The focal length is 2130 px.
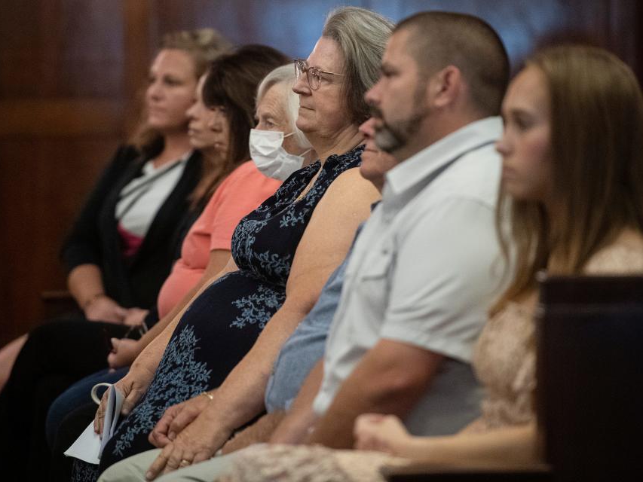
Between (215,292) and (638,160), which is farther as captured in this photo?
(215,292)

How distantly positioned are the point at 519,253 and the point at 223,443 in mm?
1442

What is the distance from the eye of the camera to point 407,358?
3.31 metres

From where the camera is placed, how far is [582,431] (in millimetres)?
2906

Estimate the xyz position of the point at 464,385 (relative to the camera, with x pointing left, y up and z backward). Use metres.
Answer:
(-0.23, -0.23, -3.43)

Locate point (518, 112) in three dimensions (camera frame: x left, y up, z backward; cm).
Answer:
(-30, 19, -320)

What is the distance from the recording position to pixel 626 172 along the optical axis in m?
3.17

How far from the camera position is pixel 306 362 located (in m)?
4.25

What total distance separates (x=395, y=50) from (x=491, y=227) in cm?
53

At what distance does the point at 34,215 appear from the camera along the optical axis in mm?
10984

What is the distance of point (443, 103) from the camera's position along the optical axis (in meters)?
3.69

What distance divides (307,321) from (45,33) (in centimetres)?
683

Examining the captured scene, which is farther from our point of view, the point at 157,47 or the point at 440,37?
the point at 157,47

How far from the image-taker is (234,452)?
4.44 metres

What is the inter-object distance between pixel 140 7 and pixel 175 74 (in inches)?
97.2

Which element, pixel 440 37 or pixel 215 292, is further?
pixel 215 292

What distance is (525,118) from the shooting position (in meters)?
3.19

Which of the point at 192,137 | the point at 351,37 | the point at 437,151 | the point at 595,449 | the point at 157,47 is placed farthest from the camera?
the point at 157,47

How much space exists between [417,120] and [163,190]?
448 centimetres

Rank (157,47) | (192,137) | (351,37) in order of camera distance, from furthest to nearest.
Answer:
(157,47)
(192,137)
(351,37)

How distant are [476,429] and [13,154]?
795cm

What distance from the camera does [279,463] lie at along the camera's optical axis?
3.13 meters

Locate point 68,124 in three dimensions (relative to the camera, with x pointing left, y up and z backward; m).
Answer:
(1.30, 0.60, -10.97)
